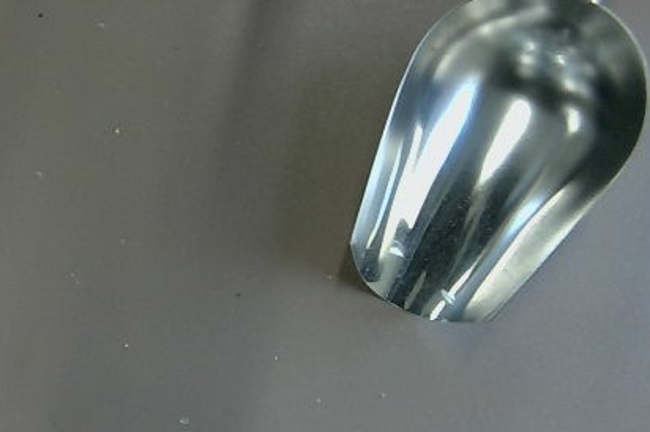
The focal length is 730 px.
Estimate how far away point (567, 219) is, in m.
0.307
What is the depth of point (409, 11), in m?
0.351
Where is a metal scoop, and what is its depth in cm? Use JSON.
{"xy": [518, 114], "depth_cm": 31.8}
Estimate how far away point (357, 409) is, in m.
0.333
